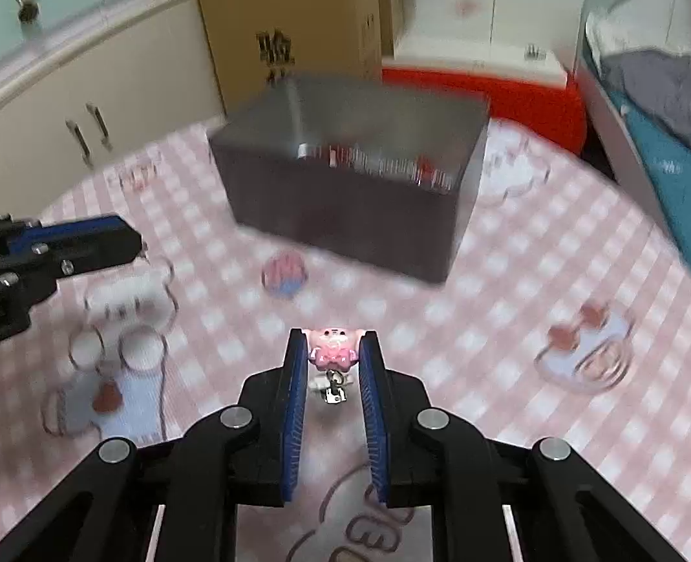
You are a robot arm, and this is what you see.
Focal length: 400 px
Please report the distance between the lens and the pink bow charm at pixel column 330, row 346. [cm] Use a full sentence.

The distance between the lens and the pink bow charm at pixel column 330, row 346 is 13.4 centimetres.

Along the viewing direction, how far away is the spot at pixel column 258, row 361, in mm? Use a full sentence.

The spot at pixel column 258, row 361 is at a depth of 194 millimetres.

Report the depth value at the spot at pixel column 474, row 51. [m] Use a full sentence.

In camera coordinates, the spot at pixel column 474, row 51 has a depth of 1.272 metres.

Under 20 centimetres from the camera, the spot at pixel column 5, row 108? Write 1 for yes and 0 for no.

0

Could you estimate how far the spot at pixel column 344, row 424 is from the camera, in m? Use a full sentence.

The spot at pixel column 344, row 424 is at a depth of 0.171 metres.

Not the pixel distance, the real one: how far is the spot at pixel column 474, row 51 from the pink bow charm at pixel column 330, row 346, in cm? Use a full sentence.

Measured point to point, the spot at pixel column 474, row 51 and the pink bow charm at pixel column 330, row 346 are 152.1 centimetres apart.

